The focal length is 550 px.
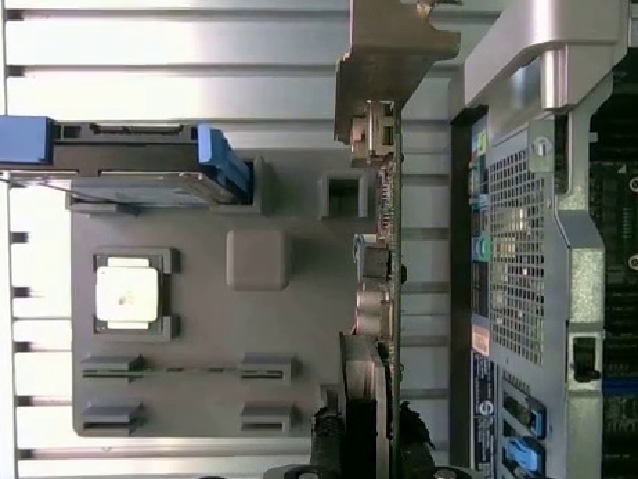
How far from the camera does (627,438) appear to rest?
378 millimetres

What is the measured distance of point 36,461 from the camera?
40.5cm

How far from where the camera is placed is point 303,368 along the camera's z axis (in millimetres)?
395

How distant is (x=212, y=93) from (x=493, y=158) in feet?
0.677

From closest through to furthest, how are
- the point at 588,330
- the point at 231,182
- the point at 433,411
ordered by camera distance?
1. the point at 588,330
2. the point at 231,182
3. the point at 433,411

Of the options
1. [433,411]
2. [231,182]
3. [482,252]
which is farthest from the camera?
[433,411]

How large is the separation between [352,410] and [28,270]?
1.145ft

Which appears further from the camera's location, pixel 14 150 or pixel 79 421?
pixel 79 421

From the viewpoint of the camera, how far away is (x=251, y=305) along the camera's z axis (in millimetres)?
396

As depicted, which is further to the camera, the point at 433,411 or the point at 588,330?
the point at 433,411

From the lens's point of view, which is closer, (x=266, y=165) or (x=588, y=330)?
(x=588, y=330)

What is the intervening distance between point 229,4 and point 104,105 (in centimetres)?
11.7

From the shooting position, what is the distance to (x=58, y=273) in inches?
16.01

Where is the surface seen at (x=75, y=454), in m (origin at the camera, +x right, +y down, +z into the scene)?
(-0.182, 0.161, 0.404)

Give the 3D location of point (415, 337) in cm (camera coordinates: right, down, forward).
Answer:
(7.2, 7.3, 40.0)

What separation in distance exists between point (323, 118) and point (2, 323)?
0.919ft

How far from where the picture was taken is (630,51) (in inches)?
9.61

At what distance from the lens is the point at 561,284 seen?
0.238 m

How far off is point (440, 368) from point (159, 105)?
0.284m

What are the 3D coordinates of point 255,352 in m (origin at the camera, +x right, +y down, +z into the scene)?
(-0.046, 0.082, 0.396)

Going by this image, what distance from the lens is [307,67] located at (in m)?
0.406

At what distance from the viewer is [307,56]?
406 millimetres

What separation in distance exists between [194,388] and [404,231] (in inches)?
7.51
